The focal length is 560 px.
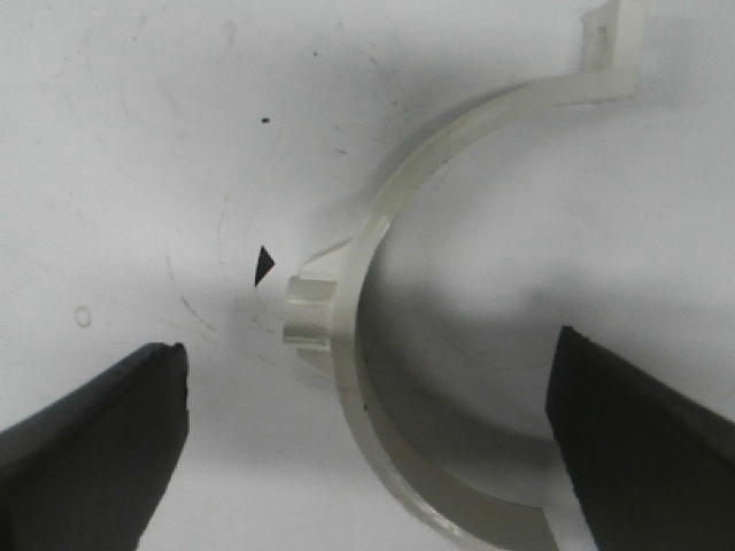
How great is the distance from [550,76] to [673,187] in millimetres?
41

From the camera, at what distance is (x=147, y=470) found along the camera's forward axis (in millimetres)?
95

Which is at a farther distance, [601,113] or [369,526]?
[369,526]

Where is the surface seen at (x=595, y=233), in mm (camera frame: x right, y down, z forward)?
(57, -4, 142)

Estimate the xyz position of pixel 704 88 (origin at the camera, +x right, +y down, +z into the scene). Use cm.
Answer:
(8.0, -3.8, 13.6)

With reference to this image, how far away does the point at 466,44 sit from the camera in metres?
0.136

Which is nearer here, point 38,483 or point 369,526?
point 38,483

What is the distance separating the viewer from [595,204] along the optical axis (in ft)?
0.462

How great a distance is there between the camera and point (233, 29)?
13.8 centimetres

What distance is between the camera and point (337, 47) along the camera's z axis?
13.7 cm

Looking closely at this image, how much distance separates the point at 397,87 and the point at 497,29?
27 millimetres

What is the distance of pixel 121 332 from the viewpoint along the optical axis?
0.152 meters

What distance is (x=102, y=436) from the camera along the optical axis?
0.264ft

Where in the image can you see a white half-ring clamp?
[373,235]

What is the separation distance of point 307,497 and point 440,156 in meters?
0.101

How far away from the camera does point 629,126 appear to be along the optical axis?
0.452ft

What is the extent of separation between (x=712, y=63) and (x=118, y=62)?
143 mm

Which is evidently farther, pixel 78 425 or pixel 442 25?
pixel 442 25
